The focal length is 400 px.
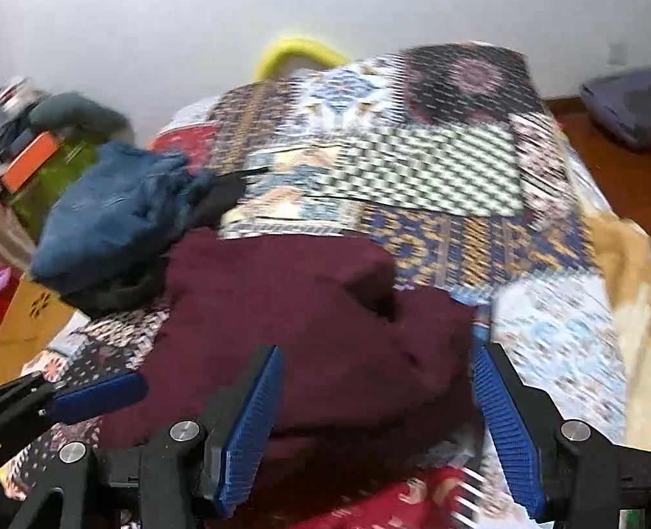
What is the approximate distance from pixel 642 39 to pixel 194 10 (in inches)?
68.54

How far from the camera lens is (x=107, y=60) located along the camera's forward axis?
1382 mm

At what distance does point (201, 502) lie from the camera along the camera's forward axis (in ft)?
0.211

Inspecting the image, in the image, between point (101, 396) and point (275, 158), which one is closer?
point (101, 396)

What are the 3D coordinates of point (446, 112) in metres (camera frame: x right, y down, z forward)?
(0.191, -0.246, 0.591)

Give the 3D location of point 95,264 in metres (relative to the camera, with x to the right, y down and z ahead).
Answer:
(-0.292, 0.002, 0.447)

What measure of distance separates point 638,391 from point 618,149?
1269 millimetres

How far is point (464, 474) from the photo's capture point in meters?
0.198

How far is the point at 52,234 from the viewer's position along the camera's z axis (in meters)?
0.472

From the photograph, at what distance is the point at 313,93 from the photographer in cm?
67.8

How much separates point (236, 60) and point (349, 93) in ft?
3.154

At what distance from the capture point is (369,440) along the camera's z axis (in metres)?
0.189

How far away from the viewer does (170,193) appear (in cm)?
48.7

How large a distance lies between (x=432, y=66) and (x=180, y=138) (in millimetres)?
495

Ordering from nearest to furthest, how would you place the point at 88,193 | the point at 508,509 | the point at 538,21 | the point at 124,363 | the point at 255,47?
the point at 508,509 < the point at 124,363 < the point at 88,193 < the point at 538,21 < the point at 255,47

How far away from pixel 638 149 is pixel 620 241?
1.114m

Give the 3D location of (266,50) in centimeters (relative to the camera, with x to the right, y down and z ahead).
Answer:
(-24.2, -79.4, 133.9)

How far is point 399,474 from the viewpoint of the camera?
0.212m

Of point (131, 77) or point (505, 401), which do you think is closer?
point (505, 401)

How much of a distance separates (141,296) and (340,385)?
1.234 feet

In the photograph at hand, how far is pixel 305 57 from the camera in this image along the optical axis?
1332 mm

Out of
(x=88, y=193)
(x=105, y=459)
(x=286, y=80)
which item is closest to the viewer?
(x=105, y=459)

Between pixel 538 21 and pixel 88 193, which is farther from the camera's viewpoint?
pixel 538 21
